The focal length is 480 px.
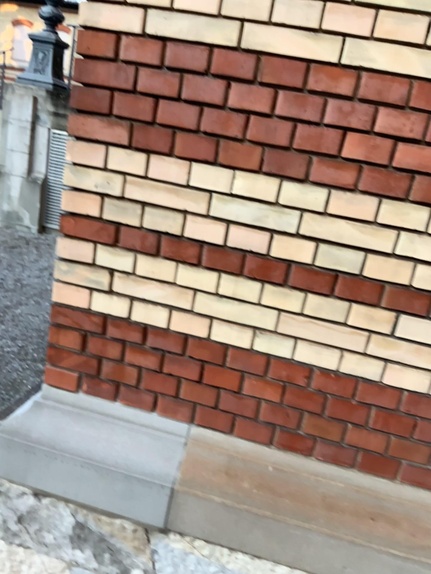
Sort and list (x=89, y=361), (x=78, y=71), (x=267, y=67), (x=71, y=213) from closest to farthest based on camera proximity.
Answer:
(x=267, y=67)
(x=78, y=71)
(x=71, y=213)
(x=89, y=361)

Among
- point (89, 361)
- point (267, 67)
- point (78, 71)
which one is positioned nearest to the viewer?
point (267, 67)

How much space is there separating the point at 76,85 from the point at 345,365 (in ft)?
3.52

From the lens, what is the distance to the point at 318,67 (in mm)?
1181

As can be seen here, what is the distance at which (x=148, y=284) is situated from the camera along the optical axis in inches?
55.4

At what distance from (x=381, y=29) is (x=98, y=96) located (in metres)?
0.74

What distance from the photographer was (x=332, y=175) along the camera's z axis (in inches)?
48.6

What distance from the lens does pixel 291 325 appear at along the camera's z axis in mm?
1349

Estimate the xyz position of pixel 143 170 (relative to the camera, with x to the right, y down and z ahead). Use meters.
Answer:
(-0.20, -0.31, 1.33)

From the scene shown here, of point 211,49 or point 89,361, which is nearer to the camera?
point 211,49

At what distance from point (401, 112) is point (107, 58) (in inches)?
30.3

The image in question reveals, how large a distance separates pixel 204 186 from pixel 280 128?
0.25m

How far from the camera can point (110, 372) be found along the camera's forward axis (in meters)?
1.51

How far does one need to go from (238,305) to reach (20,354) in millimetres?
2778

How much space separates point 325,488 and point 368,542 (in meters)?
0.18

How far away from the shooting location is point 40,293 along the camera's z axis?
15.8 ft

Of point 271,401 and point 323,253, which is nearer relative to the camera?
point 323,253

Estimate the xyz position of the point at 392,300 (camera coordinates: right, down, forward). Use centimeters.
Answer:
(47, 5, 128)

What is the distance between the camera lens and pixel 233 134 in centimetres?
126

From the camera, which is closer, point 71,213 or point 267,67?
point 267,67

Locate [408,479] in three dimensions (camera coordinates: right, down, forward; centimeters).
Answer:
(56, 57, 139)

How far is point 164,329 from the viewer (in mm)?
1428

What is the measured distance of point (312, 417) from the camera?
140 cm
